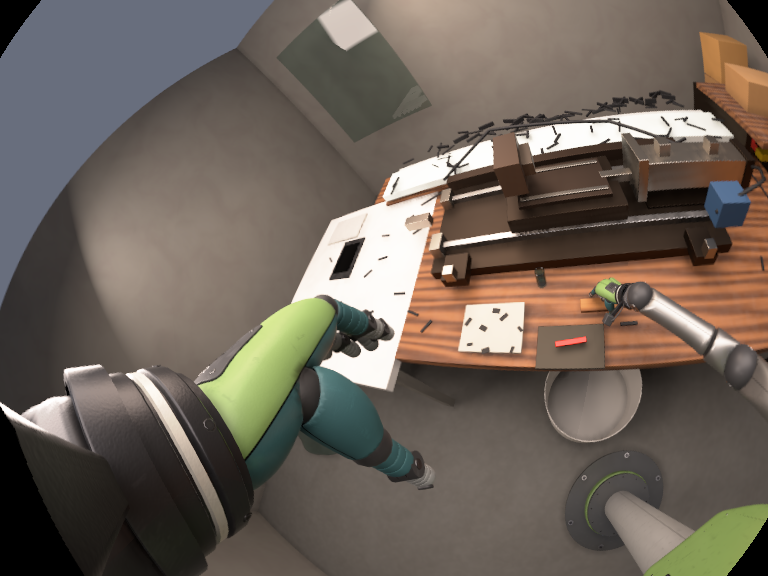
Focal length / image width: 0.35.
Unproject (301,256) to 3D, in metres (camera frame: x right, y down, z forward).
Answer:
(-0.830, -0.317, 2.618)

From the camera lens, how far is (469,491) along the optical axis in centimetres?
115.7

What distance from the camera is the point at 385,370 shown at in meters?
1.040

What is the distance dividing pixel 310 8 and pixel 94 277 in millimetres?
2876

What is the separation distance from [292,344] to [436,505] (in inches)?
67.10

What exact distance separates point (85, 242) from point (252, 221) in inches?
59.35

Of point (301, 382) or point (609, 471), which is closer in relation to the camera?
point (301, 382)

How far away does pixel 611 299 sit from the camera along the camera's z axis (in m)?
0.547

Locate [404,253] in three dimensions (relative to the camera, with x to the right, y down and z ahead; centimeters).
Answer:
(10.4, -17.5, 135.7)

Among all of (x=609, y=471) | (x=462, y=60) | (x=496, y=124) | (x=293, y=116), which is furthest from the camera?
(x=293, y=116)

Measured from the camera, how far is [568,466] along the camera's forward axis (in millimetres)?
934

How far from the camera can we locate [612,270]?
680mm

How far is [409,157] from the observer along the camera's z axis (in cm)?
290.1

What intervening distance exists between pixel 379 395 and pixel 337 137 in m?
2.845

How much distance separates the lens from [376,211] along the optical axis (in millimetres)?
1763

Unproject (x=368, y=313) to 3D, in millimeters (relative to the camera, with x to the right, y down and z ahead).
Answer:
(-11, 18, 185)

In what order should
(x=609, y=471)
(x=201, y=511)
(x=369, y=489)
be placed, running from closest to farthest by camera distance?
(x=201, y=511) → (x=609, y=471) → (x=369, y=489)

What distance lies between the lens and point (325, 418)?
0.088 m

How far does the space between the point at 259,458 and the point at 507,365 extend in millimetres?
851

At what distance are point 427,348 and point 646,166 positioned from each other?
1025 millimetres

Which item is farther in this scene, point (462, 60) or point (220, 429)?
point (462, 60)

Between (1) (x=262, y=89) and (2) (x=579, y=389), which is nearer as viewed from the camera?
(2) (x=579, y=389)

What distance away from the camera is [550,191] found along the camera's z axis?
79.4 cm
